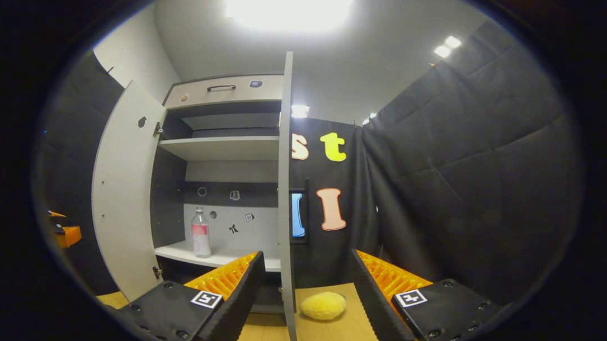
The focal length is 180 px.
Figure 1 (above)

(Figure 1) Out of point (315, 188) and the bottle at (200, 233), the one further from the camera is point (315, 188).
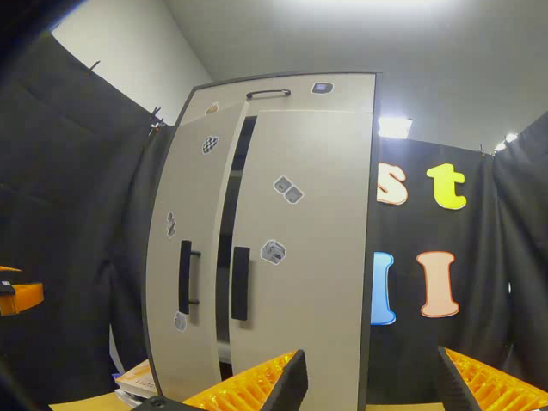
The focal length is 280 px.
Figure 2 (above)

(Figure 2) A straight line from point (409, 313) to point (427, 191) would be 0.583 m long.
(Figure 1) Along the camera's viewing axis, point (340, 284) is 0.898 m out.
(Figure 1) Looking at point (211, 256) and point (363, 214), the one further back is point (363, 214).
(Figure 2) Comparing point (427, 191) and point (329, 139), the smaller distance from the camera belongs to point (329, 139).
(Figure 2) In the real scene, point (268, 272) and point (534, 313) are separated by 0.895 m, point to point.
